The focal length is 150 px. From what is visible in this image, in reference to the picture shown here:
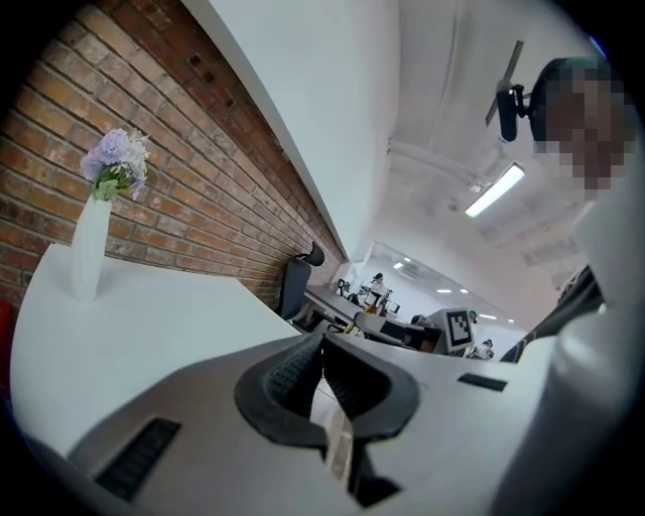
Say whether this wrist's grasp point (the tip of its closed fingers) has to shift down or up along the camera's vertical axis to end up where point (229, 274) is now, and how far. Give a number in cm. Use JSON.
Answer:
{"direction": "down", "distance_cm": 3.9}

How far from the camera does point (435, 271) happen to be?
2829mm

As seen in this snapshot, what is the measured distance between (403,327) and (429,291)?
5.38m

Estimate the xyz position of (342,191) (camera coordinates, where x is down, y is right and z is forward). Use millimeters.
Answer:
(-535, 155, 1174)

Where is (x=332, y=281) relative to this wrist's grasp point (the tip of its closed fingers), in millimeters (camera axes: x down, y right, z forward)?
(461, 185, 3113)

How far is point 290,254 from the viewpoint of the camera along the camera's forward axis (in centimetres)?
123.6

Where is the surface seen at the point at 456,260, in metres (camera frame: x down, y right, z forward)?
(0.061, 2.879, 2.688)

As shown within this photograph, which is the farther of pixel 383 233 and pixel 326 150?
pixel 383 233

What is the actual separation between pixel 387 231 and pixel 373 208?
2.986 feet

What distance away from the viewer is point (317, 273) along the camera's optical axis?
2150 mm

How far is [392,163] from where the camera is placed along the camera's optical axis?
2265 mm

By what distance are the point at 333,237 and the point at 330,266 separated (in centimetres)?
68.8

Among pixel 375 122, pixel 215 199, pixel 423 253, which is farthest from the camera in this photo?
pixel 423 253

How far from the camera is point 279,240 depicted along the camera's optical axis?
40.21 inches

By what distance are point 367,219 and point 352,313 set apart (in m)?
1.64

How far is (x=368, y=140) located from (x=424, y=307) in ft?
16.66

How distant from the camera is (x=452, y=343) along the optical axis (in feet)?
0.53

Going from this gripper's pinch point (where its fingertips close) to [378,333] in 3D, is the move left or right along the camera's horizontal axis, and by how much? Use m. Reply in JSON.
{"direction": "right", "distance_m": 0.073}

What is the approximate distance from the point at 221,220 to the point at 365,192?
1639mm

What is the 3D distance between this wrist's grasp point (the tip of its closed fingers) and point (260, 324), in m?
0.56

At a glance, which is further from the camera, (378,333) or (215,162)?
(215,162)

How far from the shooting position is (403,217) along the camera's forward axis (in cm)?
314.4

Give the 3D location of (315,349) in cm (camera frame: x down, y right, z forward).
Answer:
(6.3, -0.5, 9.6)

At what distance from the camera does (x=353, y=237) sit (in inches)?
90.08

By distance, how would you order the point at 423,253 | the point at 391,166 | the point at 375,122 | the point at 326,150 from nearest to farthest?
the point at 326,150 < the point at 375,122 < the point at 391,166 < the point at 423,253

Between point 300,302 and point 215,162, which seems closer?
point 215,162

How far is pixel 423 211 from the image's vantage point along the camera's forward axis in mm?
2971
